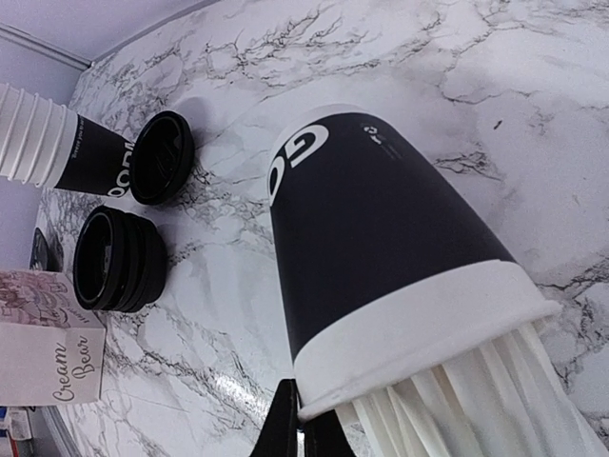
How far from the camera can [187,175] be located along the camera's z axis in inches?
10.73

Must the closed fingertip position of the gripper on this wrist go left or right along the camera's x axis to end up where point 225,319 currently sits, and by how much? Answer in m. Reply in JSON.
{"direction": "left", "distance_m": 0.052}

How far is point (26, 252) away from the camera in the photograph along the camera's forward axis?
70.9 centimetres

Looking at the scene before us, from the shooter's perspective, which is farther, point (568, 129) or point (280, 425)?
point (568, 129)

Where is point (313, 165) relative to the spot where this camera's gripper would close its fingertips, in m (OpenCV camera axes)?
(0.004, -0.072, 0.013)

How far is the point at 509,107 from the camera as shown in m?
0.141

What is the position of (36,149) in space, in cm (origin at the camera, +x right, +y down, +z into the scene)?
(-22.7, -6.7, 21.9)

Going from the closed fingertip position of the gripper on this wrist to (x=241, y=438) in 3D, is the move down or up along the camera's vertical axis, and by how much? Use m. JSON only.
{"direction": "down", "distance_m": 0.100}

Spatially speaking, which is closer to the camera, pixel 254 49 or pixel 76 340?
pixel 254 49

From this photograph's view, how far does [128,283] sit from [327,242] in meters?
0.204

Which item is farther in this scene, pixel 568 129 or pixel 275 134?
pixel 275 134

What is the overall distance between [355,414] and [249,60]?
27.5cm

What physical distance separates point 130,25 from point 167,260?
47.9 centimetres

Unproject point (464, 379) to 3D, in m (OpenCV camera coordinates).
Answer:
(0.044, 0.040, 0.071)

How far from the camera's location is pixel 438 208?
0.081 meters

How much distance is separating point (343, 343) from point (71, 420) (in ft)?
1.935

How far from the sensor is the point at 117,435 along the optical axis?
0.984 feet

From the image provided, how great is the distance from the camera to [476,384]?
0.070 meters

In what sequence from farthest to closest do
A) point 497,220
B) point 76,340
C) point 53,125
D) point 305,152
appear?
point 76,340 > point 53,125 > point 497,220 > point 305,152

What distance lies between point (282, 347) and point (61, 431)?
0.607 metres

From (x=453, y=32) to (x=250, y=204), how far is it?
0.179 m

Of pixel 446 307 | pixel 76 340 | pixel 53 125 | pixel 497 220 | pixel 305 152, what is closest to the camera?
pixel 446 307

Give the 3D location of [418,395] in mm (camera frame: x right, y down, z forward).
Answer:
(34, 47, 79)

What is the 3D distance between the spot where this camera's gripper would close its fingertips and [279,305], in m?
0.109

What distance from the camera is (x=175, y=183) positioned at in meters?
0.263

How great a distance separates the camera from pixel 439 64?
16.7cm

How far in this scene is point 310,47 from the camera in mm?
226
